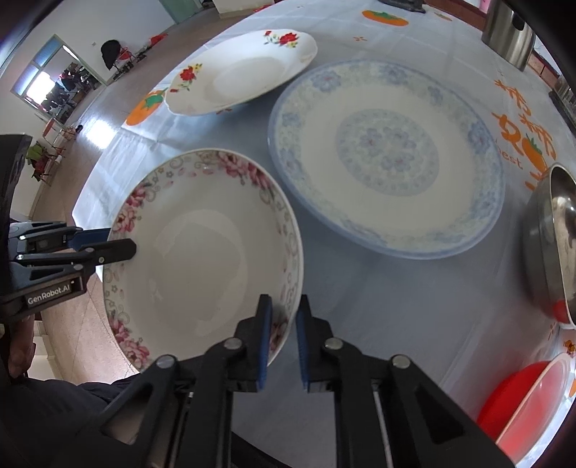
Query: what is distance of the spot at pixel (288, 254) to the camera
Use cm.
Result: 12.5 centimeters
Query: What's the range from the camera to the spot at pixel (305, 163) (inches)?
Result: 5.6 inches
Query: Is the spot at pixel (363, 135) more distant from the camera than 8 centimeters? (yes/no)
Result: yes
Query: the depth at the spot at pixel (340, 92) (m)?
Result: 0.151 meters
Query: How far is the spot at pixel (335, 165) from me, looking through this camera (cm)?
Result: 14.5 centimeters
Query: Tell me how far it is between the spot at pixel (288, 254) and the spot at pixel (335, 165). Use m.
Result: 0.073 meters
